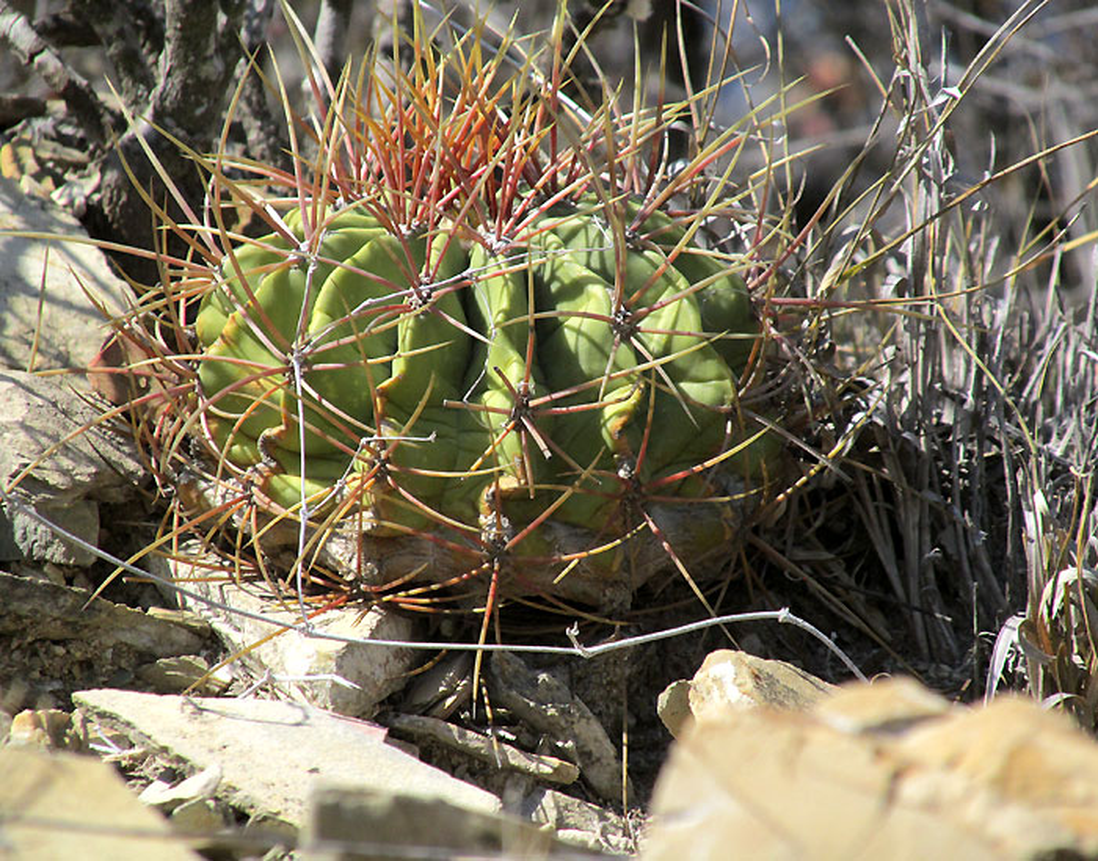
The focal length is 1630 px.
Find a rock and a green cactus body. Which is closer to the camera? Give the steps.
Rock: pixel (270, 750), depth ≈ 42.0 cm
Green cactus body: pixel (474, 378), depth ≈ 47.2 cm
Comparison: 42.0 < 47.2
Closer: rock
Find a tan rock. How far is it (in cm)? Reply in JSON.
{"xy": [738, 689], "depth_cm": 42.4}
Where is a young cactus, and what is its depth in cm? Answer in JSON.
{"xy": [476, 339], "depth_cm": 48.5}
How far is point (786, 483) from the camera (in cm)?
51.8
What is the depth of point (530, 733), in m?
0.48
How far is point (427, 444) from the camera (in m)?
0.46
